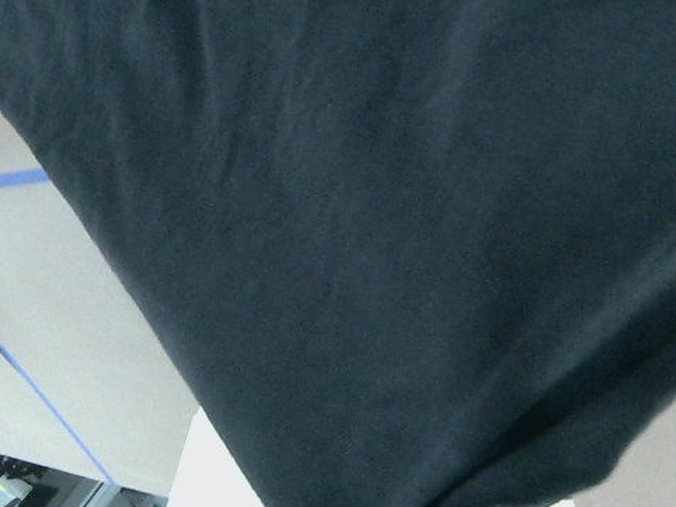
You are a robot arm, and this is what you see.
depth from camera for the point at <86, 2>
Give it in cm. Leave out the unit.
31.4
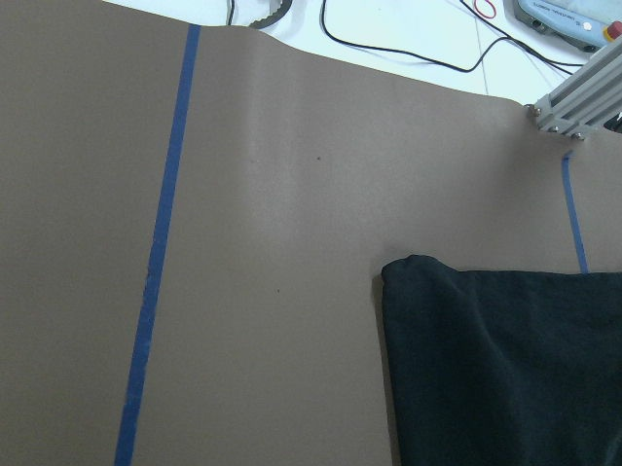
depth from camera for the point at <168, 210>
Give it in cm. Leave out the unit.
34.0
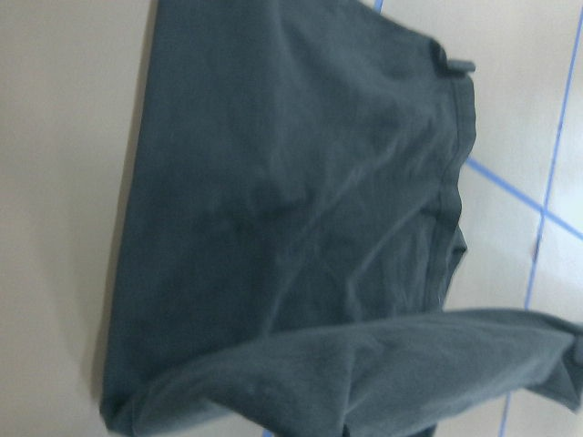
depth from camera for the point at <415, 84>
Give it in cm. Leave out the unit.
42.4
